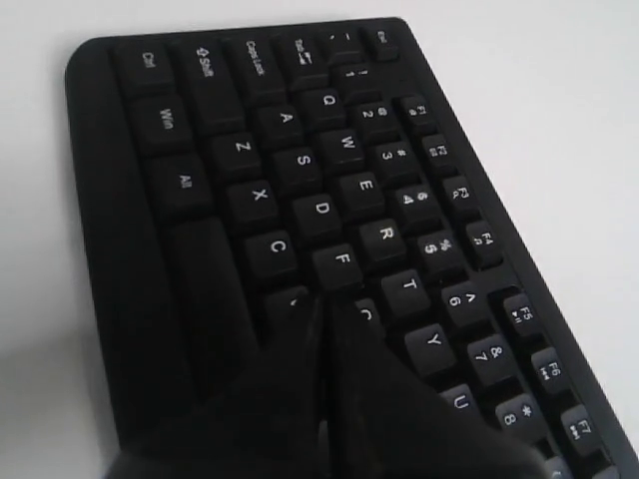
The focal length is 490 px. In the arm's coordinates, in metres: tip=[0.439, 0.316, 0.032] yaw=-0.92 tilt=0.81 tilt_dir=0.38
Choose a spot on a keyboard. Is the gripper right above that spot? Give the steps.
Keyboard: pixel (261, 167)
Where the gripper would land: (299, 368)
Gap right in the image ≈ -0.015 m
Gap up in the image ≈ 0.067 m
Image right, in the arm's axes = (cos(yaw), sin(yaw)) = (cos(-0.92), sin(-0.92)) = (0.606, -0.796)
Image up, in the arm's axes = (-sin(yaw), cos(yaw)) = (0.796, 0.606)
Move = gap right * image right + gap up * image up = -0.015 * (0.606, -0.796) + 0.067 * (0.796, 0.606) = (0.044, 0.053) m
Goal = tip + move = (0.439, 0.316) + (0.044, 0.053) = (0.483, 0.369) m
Length of the move = sqrt(0.044^2 + 0.053^2) = 0.069 m
Lined up (within 0.02 m)? 0.069 >= 0.02, so no
